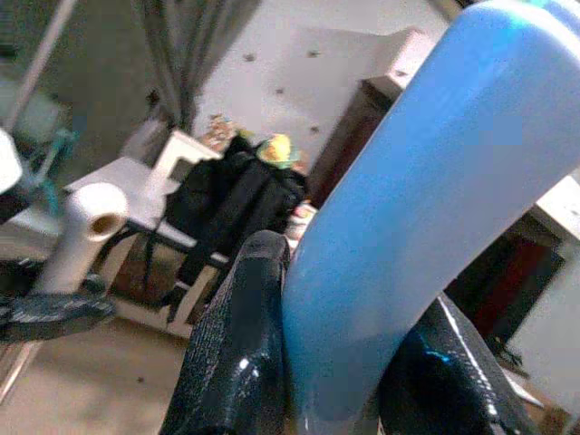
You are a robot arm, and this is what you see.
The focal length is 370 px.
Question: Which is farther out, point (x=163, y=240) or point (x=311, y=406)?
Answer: point (x=163, y=240)

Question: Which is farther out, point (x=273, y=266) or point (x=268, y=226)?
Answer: point (x=268, y=226)

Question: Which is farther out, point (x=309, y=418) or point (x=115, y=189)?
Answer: point (x=115, y=189)

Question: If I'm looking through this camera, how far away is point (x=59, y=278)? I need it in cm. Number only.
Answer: 19.4

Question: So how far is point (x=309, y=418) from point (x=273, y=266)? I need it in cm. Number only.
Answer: 2.7

